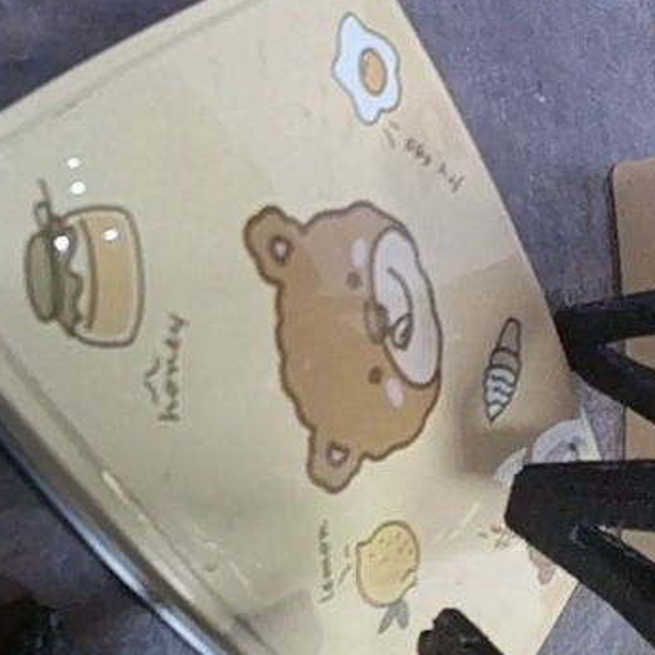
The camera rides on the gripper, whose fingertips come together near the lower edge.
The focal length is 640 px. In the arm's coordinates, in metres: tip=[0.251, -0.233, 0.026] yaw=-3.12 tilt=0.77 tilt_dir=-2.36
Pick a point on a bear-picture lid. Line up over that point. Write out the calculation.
Bear-picture lid: at (219, 275)
Going straight down, the gripper lands at: (218, 628)
Error right in the picture: about -0.001 m
Error up in the picture: about 0.059 m
Picture right, in the arm's axes = (cos(yaw), sin(yaw)) = (cos(-3.12), sin(-3.12)) = (-1.000, -0.022)
Picture up, in the arm's axes = (-sin(yaw), cos(yaw)) = (0.022, -1.000)
Move = error right * picture right + error up * picture up = -0.001 * (-1.000, -0.022) + 0.059 * (0.022, -1.000) = (0.002, -0.059) m
Goal = tip + move = (0.251, -0.233) + (0.002, -0.059) = (0.253, -0.292) m
Length of the move = sqrt(0.002^2 + (-0.059)^2) = 0.059 m
Lined up to begin with (within 0.02 m)? 0.059 >= 0.02, so no
